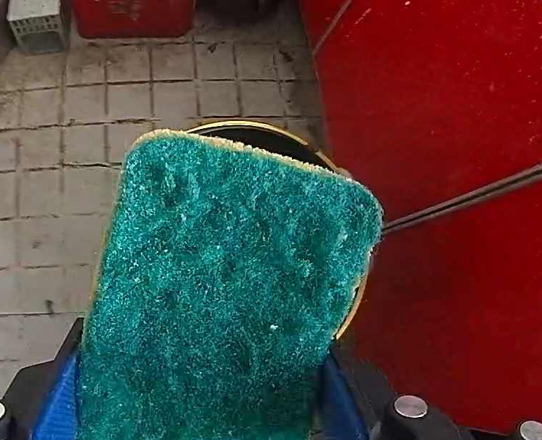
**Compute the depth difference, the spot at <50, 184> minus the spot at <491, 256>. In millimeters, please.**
The spot at <50, 184> is farther by 374 mm.

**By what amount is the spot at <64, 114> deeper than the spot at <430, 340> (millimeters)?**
My estimate is 286 mm.

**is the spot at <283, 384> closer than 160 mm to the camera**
yes

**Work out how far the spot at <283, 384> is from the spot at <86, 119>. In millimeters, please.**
It's about 905 mm.

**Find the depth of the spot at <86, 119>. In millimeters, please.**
About 872 mm from the camera.

